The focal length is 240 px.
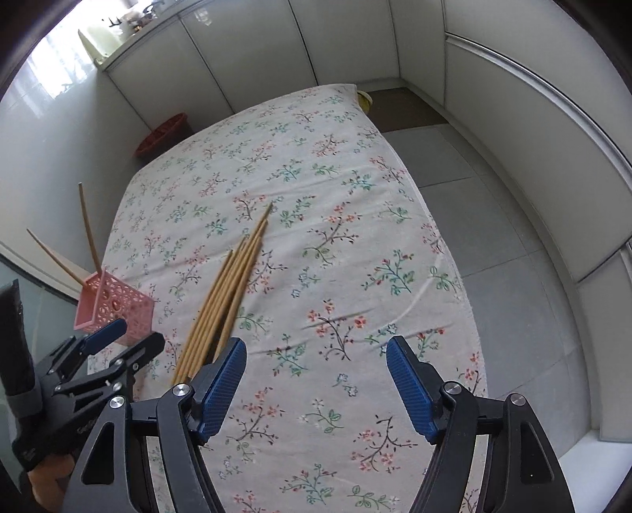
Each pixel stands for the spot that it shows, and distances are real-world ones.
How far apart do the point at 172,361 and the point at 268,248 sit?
0.185 m

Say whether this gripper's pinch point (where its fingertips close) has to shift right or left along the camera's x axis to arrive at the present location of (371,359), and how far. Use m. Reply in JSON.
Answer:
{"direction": "right", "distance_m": 0.045}

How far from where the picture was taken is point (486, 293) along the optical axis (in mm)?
475

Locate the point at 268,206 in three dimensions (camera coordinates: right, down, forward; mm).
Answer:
(-64, -91, 300)

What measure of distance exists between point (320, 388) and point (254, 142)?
40.3 centimetres

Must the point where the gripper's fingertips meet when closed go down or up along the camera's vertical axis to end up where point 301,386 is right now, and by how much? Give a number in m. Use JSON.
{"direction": "down", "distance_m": 0.061}

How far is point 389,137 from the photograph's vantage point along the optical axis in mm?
753

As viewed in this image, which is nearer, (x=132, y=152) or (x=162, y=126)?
(x=132, y=152)

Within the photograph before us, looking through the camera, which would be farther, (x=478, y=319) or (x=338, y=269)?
(x=478, y=319)

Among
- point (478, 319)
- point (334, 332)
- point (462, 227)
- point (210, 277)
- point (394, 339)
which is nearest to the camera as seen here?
point (394, 339)

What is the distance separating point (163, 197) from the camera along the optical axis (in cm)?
39.4

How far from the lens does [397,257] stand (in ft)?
0.747

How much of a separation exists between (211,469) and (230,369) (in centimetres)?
20.4

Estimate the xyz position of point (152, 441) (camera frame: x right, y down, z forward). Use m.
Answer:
(-0.215, 0.214, 0.206)

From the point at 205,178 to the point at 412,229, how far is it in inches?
13.72

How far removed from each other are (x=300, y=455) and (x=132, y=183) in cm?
70.3

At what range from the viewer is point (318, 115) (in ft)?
1.201

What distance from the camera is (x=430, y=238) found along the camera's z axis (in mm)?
230

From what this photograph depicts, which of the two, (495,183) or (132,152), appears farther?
(132,152)

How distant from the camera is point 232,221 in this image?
0.312 meters

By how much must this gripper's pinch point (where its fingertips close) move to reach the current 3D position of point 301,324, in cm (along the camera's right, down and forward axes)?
(-1.6, 0.8, 9.9)

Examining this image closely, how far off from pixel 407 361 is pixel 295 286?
0.168 meters

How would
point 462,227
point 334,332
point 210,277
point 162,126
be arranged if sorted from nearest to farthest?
point 334,332, point 210,277, point 462,227, point 162,126

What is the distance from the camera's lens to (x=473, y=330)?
184 mm

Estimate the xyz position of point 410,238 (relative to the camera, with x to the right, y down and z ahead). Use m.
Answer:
(0.094, -0.039, 0.232)

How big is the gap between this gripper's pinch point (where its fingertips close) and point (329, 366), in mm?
87

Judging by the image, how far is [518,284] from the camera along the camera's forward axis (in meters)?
0.455
